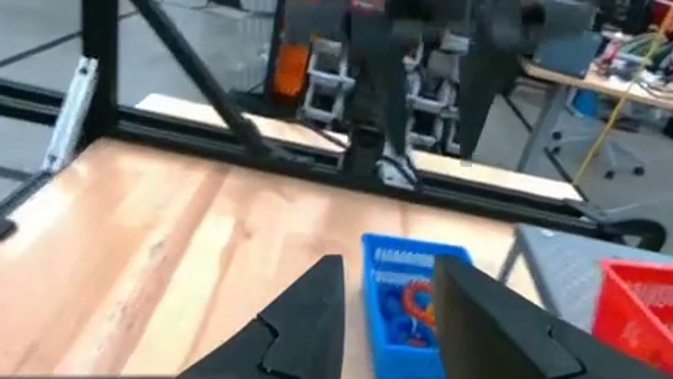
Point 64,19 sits 3.461 m from the camera.
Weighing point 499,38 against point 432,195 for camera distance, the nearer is point 499,38.
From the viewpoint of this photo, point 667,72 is 2.522 m away.
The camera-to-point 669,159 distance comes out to 3.735 m.
